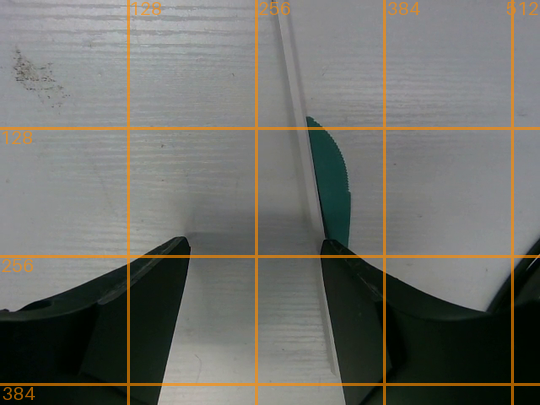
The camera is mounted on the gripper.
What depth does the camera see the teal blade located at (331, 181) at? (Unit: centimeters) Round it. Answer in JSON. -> {"value_cm": 14}
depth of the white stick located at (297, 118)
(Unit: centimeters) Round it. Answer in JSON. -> {"value_cm": 14}
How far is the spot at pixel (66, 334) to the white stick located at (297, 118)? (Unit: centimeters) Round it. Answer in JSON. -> {"value_cm": 11}
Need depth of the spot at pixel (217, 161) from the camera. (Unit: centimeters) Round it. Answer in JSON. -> {"value_cm": 14}
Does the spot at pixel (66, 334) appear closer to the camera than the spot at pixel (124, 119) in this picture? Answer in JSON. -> {"value": true}
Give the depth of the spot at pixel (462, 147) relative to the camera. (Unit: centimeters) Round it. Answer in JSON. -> {"value_cm": 14}
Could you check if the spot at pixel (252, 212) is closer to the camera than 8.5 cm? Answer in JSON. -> {"value": false}
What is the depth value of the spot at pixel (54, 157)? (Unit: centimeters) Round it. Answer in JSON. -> {"value_cm": 14}
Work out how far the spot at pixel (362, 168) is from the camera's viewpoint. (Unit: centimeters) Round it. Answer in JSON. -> {"value_cm": 14}
